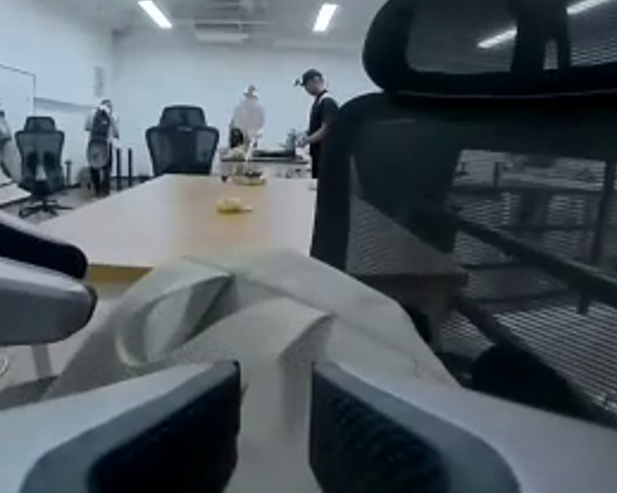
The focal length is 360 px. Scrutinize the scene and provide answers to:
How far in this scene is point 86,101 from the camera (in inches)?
183.73

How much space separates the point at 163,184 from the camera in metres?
1.290

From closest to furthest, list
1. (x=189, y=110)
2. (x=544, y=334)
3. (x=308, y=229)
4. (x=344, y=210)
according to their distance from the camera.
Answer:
1. (x=544, y=334)
2. (x=344, y=210)
3. (x=308, y=229)
4. (x=189, y=110)

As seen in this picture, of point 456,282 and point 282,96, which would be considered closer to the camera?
point 456,282

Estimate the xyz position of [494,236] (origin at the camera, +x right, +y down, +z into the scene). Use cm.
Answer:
(19.8, -0.6, 36.8)

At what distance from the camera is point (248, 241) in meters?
0.682

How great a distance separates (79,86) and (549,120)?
5.947 metres

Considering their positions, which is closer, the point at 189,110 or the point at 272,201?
the point at 272,201

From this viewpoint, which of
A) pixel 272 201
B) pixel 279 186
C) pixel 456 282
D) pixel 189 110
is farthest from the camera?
pixel 189 110

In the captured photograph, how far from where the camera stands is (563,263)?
0.311m

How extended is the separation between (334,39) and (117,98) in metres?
3.892

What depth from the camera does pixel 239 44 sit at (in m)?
5.334

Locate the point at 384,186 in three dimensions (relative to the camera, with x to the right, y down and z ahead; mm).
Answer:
(100, -76, 462)

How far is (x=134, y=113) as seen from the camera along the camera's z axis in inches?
208.88

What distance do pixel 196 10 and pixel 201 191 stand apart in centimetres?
548.0

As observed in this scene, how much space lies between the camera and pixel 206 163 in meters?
2.500

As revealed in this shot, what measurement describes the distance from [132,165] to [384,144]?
19.466ft

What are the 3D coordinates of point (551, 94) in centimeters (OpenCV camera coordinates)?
(23.8, -13.8, 29.7)

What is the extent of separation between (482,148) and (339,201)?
0.203 m

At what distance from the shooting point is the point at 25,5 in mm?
2905

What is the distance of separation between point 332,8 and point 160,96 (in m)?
3.111

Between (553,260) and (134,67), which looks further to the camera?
(134,67)

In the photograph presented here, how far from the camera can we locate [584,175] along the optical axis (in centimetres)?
28.9
